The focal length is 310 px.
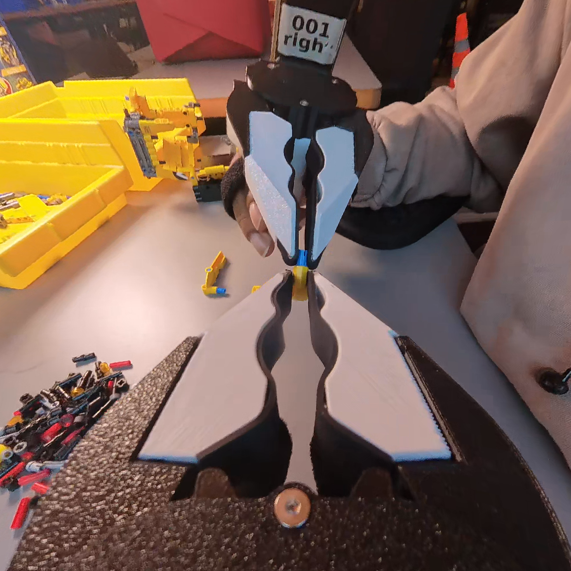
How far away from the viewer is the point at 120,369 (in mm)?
260

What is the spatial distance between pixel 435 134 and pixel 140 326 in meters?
0.35

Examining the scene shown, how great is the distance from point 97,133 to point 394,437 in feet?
1.62

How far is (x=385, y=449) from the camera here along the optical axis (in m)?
0.06

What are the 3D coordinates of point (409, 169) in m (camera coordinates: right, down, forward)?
(0.134, -0.122, 0.338)

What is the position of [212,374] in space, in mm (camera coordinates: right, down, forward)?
(-19, 24, 83)

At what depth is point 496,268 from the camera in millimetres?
230

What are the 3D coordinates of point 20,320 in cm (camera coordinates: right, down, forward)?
(-25.5, 3.5, 31.4)

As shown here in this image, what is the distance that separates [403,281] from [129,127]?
13.71 inches

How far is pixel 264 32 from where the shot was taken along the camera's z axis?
0.92 m

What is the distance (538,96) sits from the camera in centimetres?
26.4

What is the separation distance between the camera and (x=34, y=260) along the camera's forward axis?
0.34 metres

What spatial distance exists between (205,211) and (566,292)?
39.6 centimetres

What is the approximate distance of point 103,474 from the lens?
5.9 cm

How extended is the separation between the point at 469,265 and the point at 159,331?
0.31m

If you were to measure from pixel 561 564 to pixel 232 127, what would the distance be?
0.21 metres

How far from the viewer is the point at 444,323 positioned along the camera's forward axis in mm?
263

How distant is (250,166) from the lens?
0.560 ft
